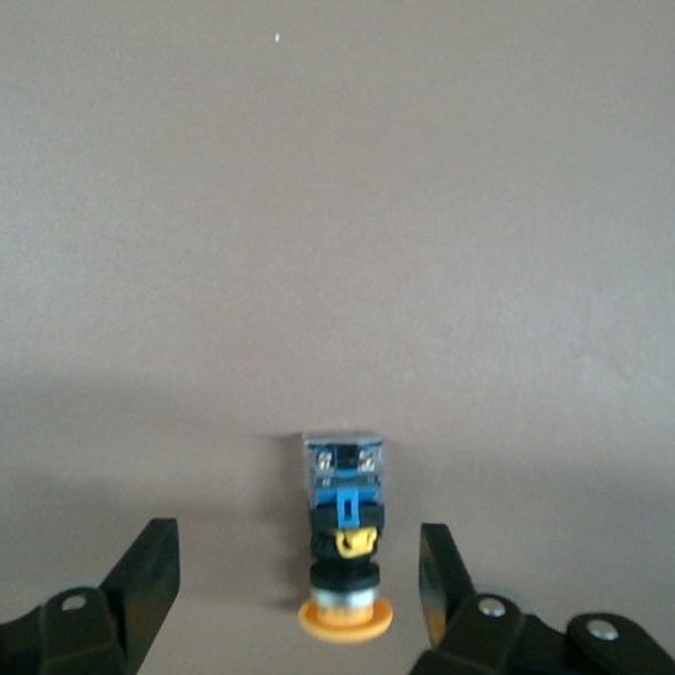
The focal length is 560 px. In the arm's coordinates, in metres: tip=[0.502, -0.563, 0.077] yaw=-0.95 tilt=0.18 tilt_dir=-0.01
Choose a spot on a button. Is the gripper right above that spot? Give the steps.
Button: pixel (346, 550)
Where the gripper would land: (291, 506)
Offset right in the picture ≈ 0.020 m
Offset up in the picture ≈ -0.010 m
Picture right, in the arm's axes = (cos(yaw), sin(yaw)) = (cos(-0.95), sin(-0.95)) = (0.582, -0.813)
Picture up, in the arm's axes = (-sin(yaw), cos(yaw)) = (0.813, 0.582)
Move = offset right · picture right + offset up · picture up = 0.020 · (0.582, -0.813) + (-0.010) · (0.813, 0.582) = (0.004, -0.022) m
Goal = tip + move = (0.502, -0.563) + (0.004, -0.022) = (0.506, -0.585) m
Distance to move = √(0.004² + (-0.022)²) = 0.022 m
Lined up (within 0.02 m)? 0.022 ≥ 0.02, so no
